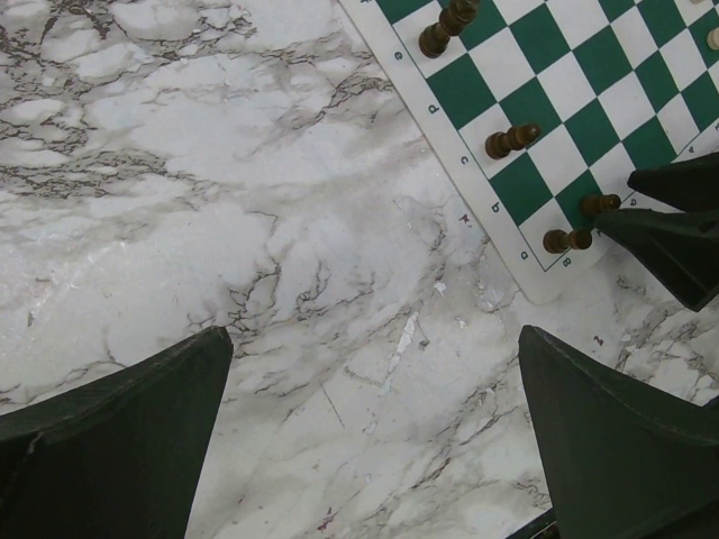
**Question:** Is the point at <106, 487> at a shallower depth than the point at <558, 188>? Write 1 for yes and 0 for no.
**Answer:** 1

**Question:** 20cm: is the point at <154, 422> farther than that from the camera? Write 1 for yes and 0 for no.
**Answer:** 0

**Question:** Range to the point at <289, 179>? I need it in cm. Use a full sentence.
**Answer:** The point at <289, 179> appears at a camera distance of 27.8cm.

